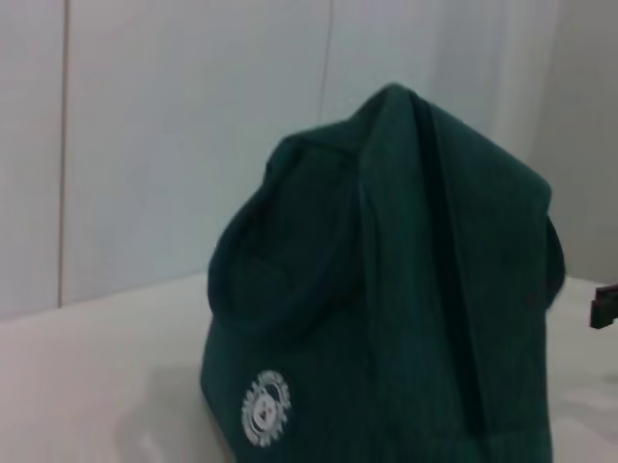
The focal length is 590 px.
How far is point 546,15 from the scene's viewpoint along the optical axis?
137.4 centimetres

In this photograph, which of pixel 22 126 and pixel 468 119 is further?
pixel 468 119

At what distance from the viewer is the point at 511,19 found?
120.8cm

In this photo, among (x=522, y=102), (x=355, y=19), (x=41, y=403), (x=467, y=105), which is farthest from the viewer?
(x=522, y=102)

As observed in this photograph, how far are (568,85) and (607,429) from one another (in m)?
1.23

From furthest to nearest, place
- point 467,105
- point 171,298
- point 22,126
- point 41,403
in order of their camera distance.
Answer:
point 467,105
point 171,298
point 22,126
point 41,403

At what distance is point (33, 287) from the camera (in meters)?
0.49

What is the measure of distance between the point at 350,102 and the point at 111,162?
387mm

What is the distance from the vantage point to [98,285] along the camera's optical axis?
0.55 m

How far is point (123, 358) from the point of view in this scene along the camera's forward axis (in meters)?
0.44

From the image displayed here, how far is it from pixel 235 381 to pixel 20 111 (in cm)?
27.5

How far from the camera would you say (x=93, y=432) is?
1.154ft

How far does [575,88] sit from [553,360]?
111.8 centimetres

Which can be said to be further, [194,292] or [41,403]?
[194,292]

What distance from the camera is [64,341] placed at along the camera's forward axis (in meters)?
0.46

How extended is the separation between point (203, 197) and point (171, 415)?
0.29 m

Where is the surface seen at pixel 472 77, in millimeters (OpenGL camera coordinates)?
(321, 297, -1123)

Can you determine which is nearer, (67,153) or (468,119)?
(67,153)

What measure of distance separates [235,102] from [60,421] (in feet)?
1.25

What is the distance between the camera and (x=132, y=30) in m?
0.51

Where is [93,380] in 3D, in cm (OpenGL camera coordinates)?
(-14.3, -10.0, -40.6)

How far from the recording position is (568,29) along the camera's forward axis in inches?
56.96

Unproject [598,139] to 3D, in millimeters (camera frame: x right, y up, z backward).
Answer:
(720, 232, -1451)
